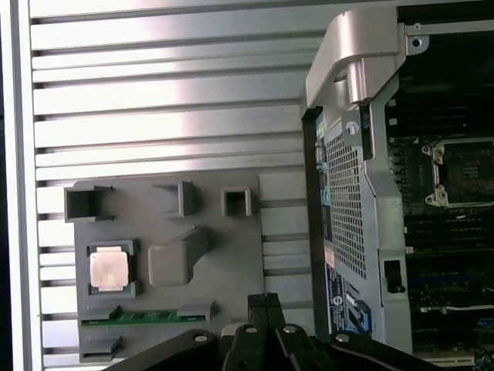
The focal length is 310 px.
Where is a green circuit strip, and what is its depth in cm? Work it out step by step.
Position in the image: (131, 318)
Edges: (90, 320), (203, 316)
Size in pixels = sqrt((203 - 90)^2 + (320 - 316)^2) = 113 px
Actual size ≈ 12.3 cm
Depth = focal length * actual size / size in pixels = 310 * 12.3 / 113 = 33.7 cm
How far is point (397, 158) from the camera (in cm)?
33.6
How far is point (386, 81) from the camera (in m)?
0.192
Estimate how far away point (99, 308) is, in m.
0.352
